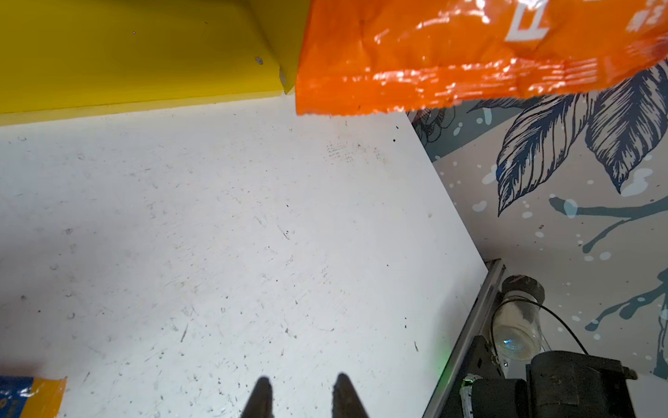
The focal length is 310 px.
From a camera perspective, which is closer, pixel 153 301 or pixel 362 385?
pixel 153 301

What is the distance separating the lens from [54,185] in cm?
17.9

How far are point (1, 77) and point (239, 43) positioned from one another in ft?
0.679

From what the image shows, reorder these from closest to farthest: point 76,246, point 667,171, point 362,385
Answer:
1. point 76,246
2. point 362,385
3. point 667,171

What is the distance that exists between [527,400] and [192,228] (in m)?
0.364

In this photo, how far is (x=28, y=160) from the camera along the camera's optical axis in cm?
17.4

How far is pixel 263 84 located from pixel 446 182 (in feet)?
1.487

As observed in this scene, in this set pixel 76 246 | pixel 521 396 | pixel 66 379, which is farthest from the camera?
pixel 521 396

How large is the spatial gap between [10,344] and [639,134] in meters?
0.703

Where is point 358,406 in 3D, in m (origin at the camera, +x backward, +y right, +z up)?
(-0.080, 0.006, -0.047)

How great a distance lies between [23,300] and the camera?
6.02 inches

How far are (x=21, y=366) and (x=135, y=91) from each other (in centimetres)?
18.2

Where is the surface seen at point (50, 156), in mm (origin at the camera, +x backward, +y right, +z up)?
(-183, -184, 32)

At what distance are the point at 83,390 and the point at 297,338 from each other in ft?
0.500

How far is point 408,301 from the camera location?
0.395 metres

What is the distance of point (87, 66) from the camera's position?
0.208m

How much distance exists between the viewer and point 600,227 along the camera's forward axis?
545 mm

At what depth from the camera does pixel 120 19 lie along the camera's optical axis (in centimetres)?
23.7

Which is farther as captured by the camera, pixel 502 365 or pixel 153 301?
pixel 502 365

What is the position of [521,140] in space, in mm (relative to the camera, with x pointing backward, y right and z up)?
(-566, 315, 109)

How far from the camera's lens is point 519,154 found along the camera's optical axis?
0.575 meters

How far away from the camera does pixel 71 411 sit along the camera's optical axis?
0.153m

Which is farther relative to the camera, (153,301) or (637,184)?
(637,184)
